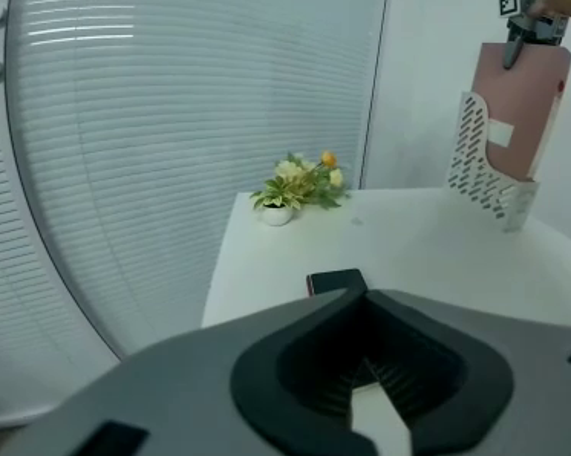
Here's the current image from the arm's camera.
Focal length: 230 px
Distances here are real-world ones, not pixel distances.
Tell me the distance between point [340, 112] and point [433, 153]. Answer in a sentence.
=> The actual distance between point [340, 112] and point [433, 153] is close to 471 millimeters.
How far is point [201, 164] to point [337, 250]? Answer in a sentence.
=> The estimated distance from point [337, 250] to point [201, 164] is 474 millimeters.
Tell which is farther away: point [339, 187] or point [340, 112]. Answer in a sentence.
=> Of point [339, 187] and point [340, 112], the one with the larger depth is point [340, 112].
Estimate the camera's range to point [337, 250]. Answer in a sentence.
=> Point [337, 250] has a depth from the camera of 383 millimeters.
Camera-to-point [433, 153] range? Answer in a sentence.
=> By my estimate, point [433, 153] is 825 millimeters from the camera.
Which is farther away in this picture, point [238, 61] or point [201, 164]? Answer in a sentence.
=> Of point [238, 61] and point [201, 164], the more distant from the viewpoint is point [201, 164].
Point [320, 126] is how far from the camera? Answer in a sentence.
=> Looking through the camera, point [320, 126] is about 755 millimeters away.
